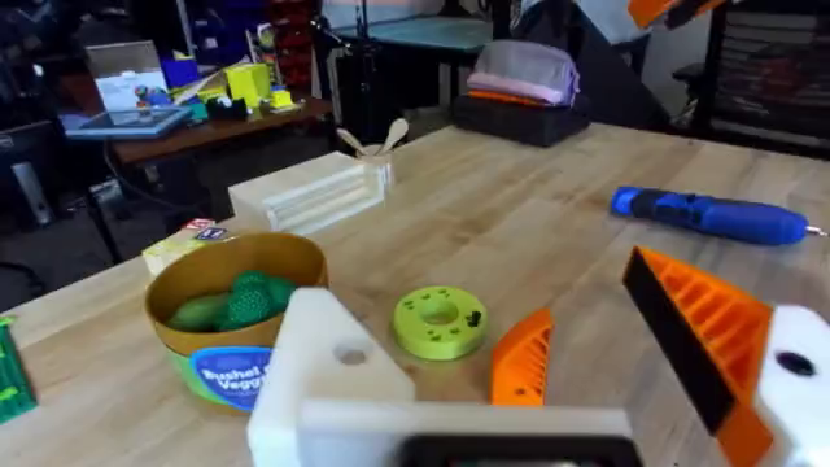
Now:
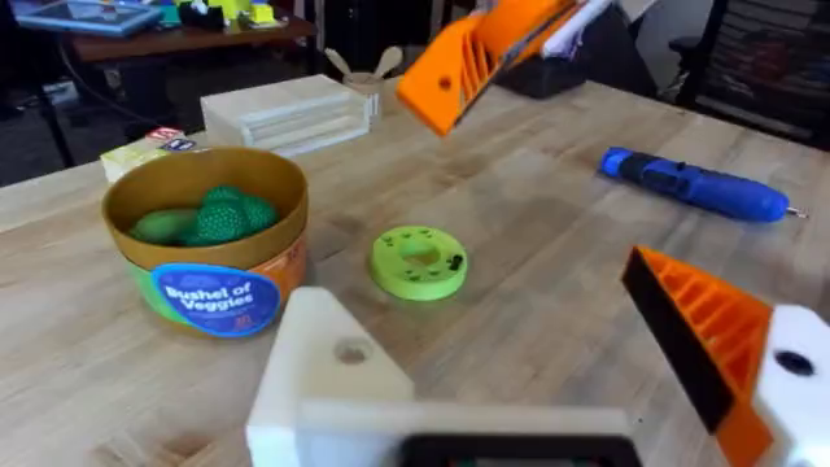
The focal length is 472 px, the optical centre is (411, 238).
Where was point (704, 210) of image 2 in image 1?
[723, 239]
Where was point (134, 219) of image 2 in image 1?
[172, 310]
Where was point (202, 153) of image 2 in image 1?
[230, 242]
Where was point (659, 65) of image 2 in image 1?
[668, 95]
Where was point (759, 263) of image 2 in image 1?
[786, 287]
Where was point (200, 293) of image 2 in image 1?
[234, 373]
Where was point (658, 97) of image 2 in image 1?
[670, 128]
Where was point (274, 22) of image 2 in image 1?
[293, 105]
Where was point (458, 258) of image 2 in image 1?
[477, 314]
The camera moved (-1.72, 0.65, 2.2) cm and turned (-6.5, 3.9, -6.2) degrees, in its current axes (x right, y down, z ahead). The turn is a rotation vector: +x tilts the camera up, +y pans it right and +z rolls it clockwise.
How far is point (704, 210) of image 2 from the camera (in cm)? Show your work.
Match in image 1: (723, 239)
Lens distortion: small
Corrected for the turn = (723, 239) rotated by (6.5, -3.9, 6.2) degrees = (680, 217)
Disparity in x = 680 - 704 = -24 px
Pixels from centre = 680 - 411 = 269 px
Depth = (focal length · move right - pixels from centre · move ahead) / disparity = (472 · (-1.72) - 269 · 2.2) / (-24) = (-811.84 - 591.8) / (-24) = -1403.64 / (-24) = 58.5 cm
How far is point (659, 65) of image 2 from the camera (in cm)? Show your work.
Match in image 1: (668, 95)
Lens distortion: small
Corrected for the turn = (668, 95) rotated by (6.5, -3.9, 6.2) degrees = (653, 68)
Disparity in x = 653 - 659 = -6 px, too small to triangulate
Depth by eye ≈ 237.2 cm
